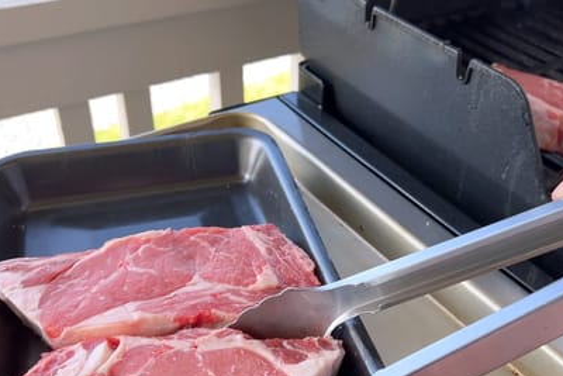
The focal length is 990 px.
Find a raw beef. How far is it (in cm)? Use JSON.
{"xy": [149, 283], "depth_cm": 56.3}
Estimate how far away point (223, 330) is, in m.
0.53
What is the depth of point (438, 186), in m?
0.65
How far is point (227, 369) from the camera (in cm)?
51.0
